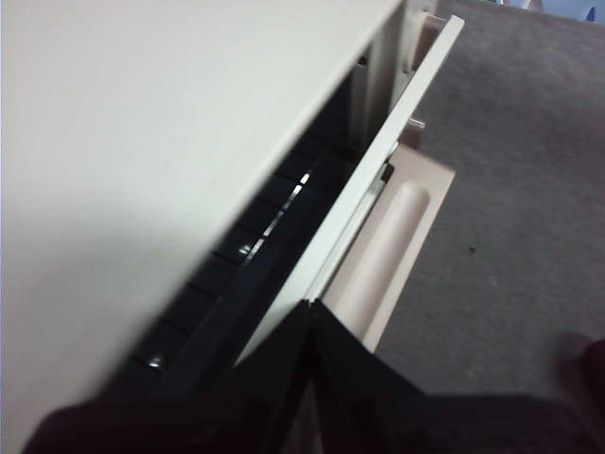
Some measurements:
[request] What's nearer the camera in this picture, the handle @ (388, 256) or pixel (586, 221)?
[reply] handle @ (388, 256)
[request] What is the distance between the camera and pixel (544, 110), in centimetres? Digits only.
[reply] 42.0
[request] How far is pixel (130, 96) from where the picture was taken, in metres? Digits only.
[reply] 0.149
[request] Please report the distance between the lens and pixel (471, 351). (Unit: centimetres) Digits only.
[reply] 30.3
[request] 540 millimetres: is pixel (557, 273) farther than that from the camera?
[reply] No
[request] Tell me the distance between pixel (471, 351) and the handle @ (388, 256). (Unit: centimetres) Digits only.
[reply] 17.2
